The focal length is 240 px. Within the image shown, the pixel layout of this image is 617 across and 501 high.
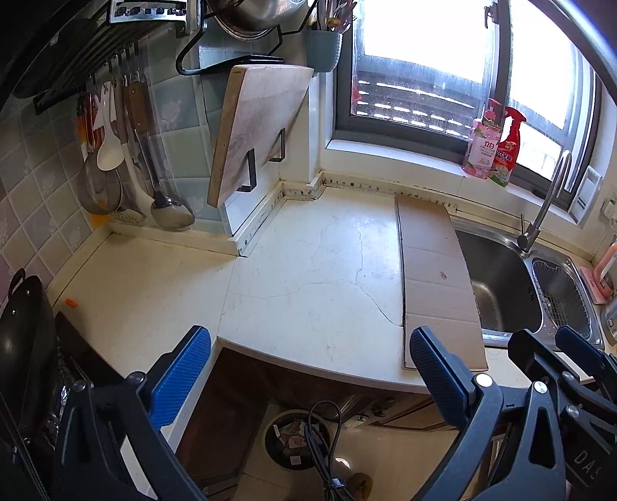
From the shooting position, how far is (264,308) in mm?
404

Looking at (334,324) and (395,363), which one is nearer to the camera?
(395,363)

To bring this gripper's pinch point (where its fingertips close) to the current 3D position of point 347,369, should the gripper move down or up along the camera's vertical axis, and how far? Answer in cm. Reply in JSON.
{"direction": "down", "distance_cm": 12.5}

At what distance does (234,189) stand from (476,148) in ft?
2.255

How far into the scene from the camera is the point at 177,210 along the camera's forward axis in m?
0.436

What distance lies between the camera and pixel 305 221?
0.579 meters

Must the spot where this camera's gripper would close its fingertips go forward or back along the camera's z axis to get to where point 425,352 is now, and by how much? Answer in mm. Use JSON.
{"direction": "back", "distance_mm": 41}

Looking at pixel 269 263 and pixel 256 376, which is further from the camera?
pixel 256 376

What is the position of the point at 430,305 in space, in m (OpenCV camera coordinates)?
(0.225, 0.081, 0.389)

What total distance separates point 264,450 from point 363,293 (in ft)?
2.146

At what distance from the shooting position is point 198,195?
419 mm

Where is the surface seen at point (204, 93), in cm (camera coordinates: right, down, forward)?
(-15.8, -25.8, 27.3)

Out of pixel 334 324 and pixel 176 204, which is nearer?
pixel 334 324

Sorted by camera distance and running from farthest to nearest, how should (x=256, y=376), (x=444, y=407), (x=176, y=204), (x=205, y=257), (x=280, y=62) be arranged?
(x=256, y=376) → (x=205, y=257) → (x=176, y=204) → (x=280, y=62) → (x=444, y=407)

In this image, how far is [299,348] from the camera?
1.155ft

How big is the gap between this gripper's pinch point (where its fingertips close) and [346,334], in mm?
258

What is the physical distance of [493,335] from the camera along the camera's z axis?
33.8cm

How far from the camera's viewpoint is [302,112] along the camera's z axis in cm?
49.8

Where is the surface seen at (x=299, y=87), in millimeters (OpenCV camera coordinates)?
(-16, -358, 395)

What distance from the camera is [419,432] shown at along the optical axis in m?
0.777

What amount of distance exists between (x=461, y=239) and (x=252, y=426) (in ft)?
3.164

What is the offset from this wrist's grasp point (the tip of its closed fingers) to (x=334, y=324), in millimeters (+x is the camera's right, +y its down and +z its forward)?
(44, 69, 250)

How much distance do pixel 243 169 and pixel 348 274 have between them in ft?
0.906

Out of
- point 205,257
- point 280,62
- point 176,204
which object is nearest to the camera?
point 280,62

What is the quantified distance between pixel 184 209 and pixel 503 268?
2.962 ft

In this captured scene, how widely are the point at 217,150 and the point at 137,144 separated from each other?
21.0 centimetres

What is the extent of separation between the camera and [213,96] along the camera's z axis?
286 millimetres
